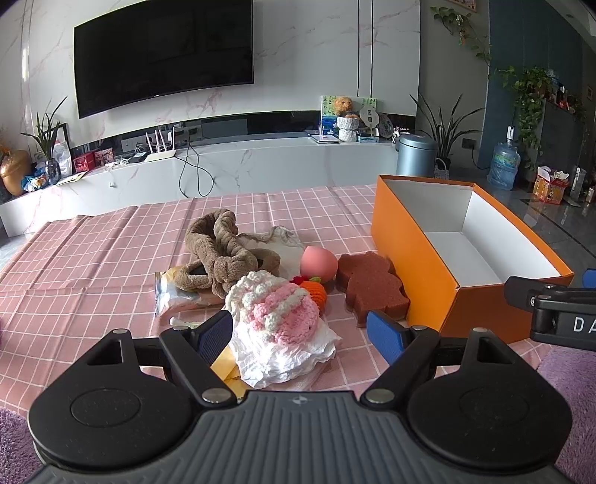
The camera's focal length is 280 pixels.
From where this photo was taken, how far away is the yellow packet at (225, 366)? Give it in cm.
26.9 centimetres.
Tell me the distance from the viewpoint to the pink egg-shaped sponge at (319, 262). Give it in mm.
369 millimetres.
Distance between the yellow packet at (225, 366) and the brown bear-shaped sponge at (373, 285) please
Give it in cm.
20.7 centimetres.
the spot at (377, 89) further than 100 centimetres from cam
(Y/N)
Y.
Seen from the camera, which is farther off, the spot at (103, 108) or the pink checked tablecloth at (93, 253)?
The spot at (103, 108).
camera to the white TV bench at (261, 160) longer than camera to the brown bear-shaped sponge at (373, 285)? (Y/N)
Y.
